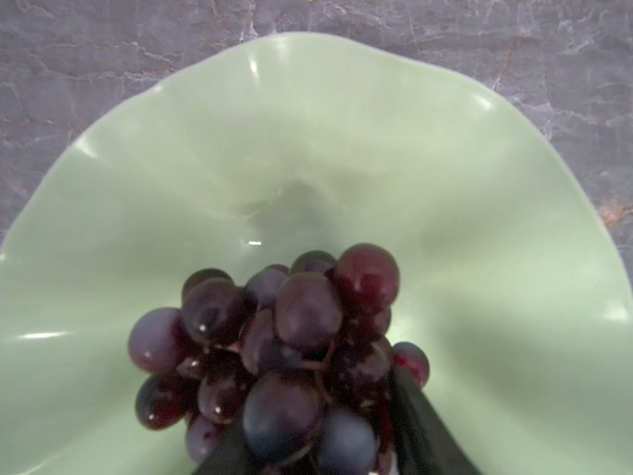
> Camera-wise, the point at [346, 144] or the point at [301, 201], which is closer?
the point at [346, 144]
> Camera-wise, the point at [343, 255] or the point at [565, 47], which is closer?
the point at [343, 255]
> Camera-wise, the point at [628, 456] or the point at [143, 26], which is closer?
the point at [628, 456]
